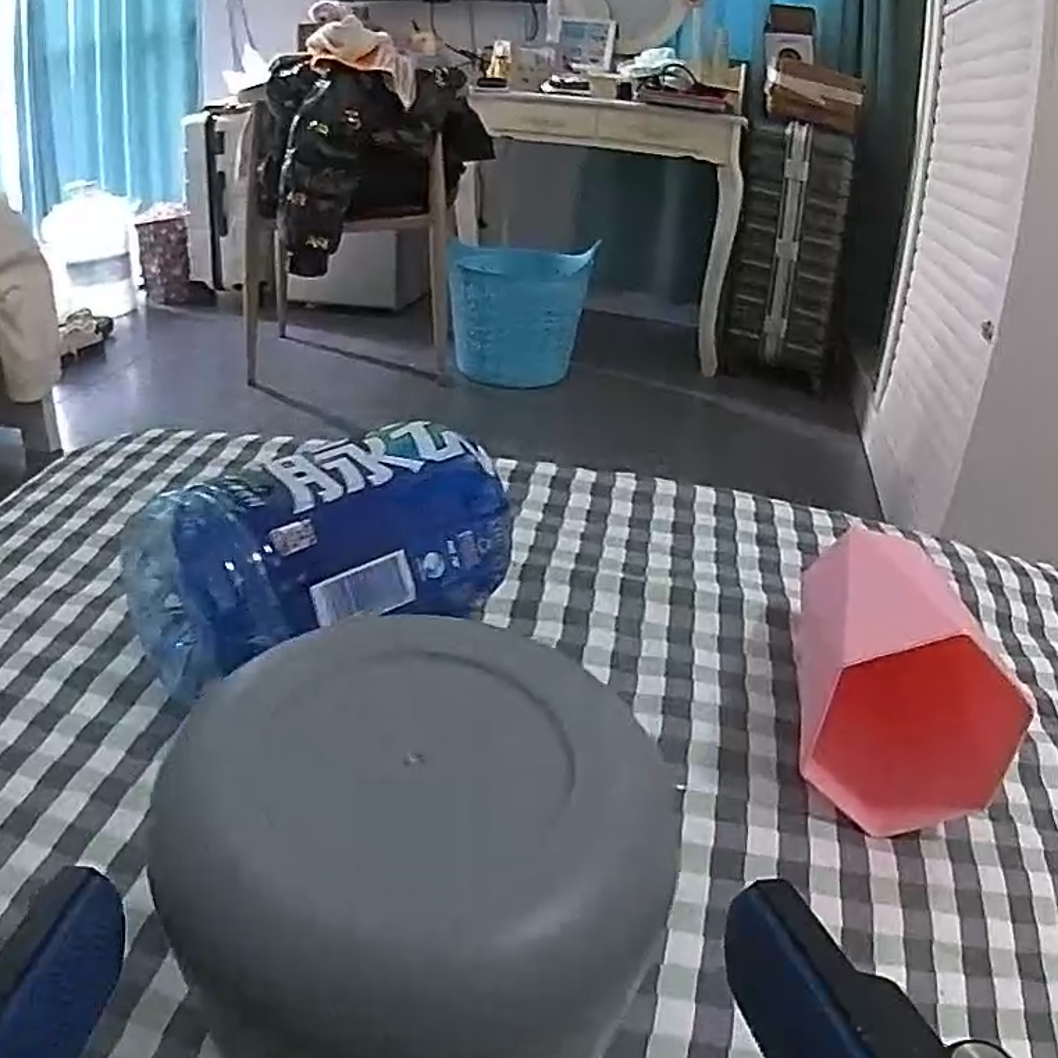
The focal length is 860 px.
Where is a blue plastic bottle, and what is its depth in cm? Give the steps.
Location: (394, 520)
Edges: (130, 606), (504, 495)
Span in pixels = sqrt((504 - 130)^2 + (606 - 495)^2) = 390 px
Real span: about 12.0 cm
Distance from the camera = focal length * real span / span in pixels = 860 * 12.0 / 390 = 26.5 cm
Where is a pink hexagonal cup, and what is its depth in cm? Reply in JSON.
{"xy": [911, 713], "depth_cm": 20.0}
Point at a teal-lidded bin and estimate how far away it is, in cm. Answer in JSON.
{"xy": [516, 300], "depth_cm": 180.5}
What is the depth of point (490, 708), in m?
0.12
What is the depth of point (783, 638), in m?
0.30
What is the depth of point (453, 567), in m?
0.26
